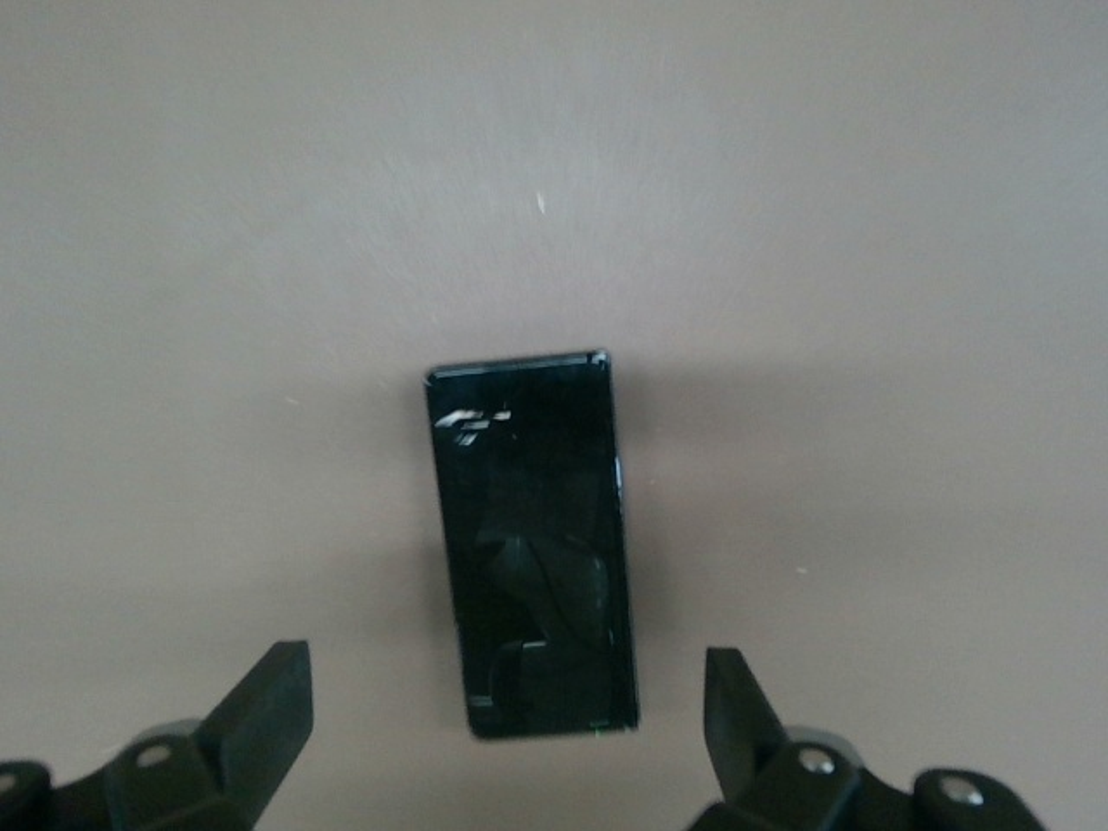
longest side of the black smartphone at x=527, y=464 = 15.3 cm.
